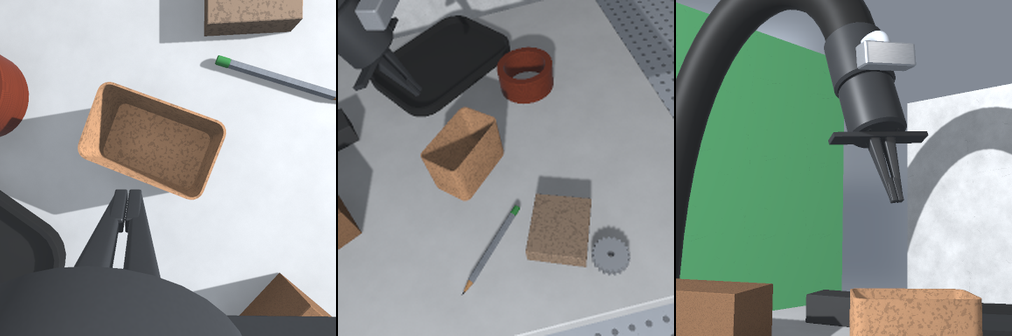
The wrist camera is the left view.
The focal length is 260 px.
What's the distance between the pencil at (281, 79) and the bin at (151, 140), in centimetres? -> I'd say 15 centimetres.
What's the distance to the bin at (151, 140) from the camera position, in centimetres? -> The camera is 29 centimetres from the bin at (151, 140).
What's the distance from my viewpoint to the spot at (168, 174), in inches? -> That's 11 inches.
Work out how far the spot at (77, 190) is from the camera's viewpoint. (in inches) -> That's 12 inches.
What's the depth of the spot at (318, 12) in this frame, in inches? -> Close to 11 inches.
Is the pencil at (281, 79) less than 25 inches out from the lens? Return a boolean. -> True
